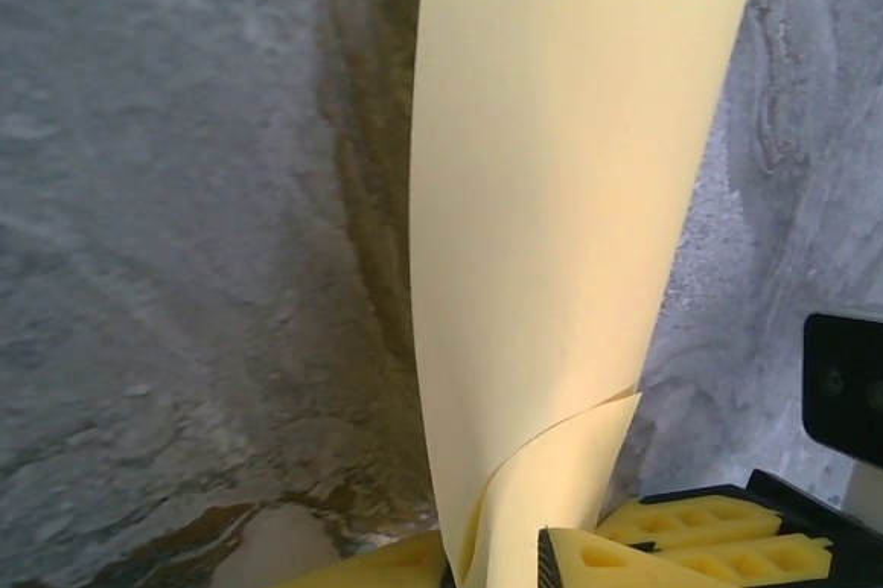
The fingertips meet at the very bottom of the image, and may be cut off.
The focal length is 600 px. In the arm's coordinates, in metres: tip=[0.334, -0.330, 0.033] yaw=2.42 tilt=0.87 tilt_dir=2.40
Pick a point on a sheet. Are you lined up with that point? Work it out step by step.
Sheet: at (548, 244)
Going straight down, the gripper lands at: (425, 510)
Offset right in the image ≈ 0.025 m
Offset up in the image ≈ 0.042 m
Image right, in the arm's axes = (cos(yaw), sin(yaw)) = (cos(2.42), sin(2.42)) = (-0.751, 0.661)
Image up, in the arm's axes = (-sin(yaw), cos(yaw)) = (-0.661, -0.751)
Move = offset right × image right + offset up × image up = 0.025 × (-0.751, 0.661) + 0.042 × (-0.661, -0.751) = (-0.047, -0.015) m
New position = tip + move = (0.334, -0.330) + (-0.047, -0.015) = (0.287, -0.345) m
Distance to move = √((-0.047)² + (-0.015)²) = 0.049 m
Lined up (within 0.02 m)? 0.049 ≥ 0.02, so no
